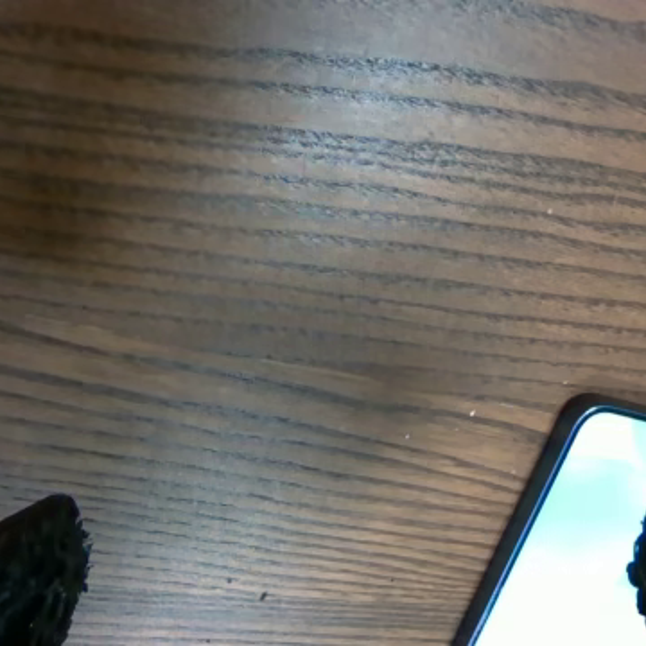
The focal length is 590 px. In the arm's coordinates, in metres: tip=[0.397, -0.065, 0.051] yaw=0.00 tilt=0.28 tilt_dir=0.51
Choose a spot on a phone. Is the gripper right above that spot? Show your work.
Phone: at (555, 598)
Spot straight below the gripper: (310, 386)
Gap right in the image: about 0.077 m
Gap up in the image: about -0.081 m
Image right, in the arm's axes = (cos(yaw), sin(yaw)) = (cos(0.00), sin(0.00)) = (1.000, 0.000)
Image up, in the arm's axes = (-sin(yaw), cos(yaw)) = (0.000, 1.000)
Move = gap right * image right + gap up * image up = 0.077 * (1.000, 0.000) + (-0.081) * (0.000, 1.000) = (0.077, -0.081) m
Goal = tip + move = (0.397, -0.065) + (0.077, -0.081) = (0.474, -0.146) m
Distance to move = sqrt(0.077^2 + (-0.081)^2) = 0.112 m
Lined up (within 0.02 m)? 0.112 >= 0.02, so no
